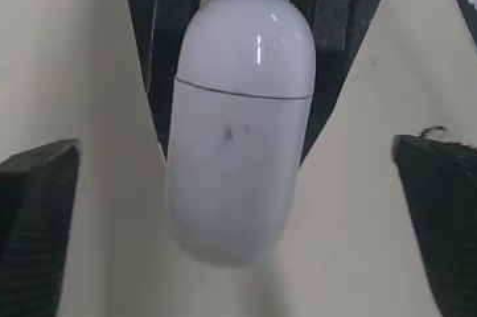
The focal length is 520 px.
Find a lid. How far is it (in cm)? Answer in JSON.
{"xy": [247, 46], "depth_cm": 8.0}
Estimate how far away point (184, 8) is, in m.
0.10
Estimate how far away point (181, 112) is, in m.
0.09
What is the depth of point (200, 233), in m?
0.08
